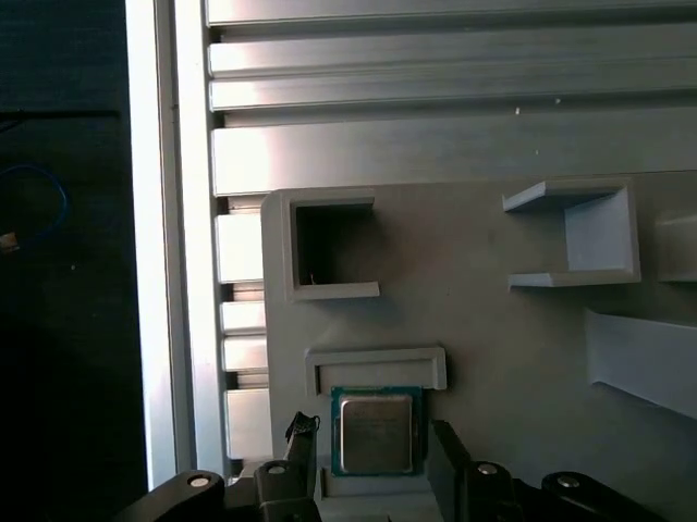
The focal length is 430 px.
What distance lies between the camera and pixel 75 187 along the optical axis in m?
1.051

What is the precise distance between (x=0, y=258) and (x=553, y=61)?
1.270m

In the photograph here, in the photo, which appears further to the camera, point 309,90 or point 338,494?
point 309,90

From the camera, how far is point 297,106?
19.9 centimetres

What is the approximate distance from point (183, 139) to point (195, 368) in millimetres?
105

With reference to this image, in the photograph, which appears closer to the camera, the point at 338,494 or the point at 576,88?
the point at 338,494

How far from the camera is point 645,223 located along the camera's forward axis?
0.193 m

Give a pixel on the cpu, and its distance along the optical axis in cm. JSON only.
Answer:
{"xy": [376, 432], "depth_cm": 17.4}

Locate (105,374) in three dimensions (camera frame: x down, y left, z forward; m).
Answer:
(0.263, 0.591, 1.035)

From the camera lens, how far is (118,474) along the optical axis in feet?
3.374

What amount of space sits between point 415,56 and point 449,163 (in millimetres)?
53

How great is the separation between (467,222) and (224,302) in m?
0.115

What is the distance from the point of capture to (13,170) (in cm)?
105.0

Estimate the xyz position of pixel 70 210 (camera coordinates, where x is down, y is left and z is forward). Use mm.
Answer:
(-138, 685, 1049)

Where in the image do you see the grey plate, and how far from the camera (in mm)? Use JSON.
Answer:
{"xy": [490, 360], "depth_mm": 190}

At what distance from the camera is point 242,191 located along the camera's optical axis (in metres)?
0.197

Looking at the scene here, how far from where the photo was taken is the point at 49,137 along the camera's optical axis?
105.4cm

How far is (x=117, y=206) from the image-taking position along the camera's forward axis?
1049 millimetres
